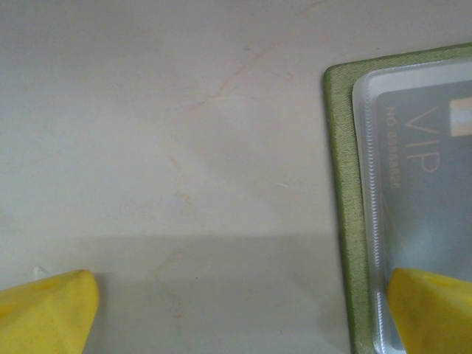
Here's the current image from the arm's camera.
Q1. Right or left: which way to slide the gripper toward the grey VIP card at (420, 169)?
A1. Right.

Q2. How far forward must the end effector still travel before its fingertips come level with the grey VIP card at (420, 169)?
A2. 1.6 centimetres ahead.

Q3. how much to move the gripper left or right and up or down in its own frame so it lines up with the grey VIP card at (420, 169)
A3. Move 5.8 centimetres right and 3.4 centimetres up.

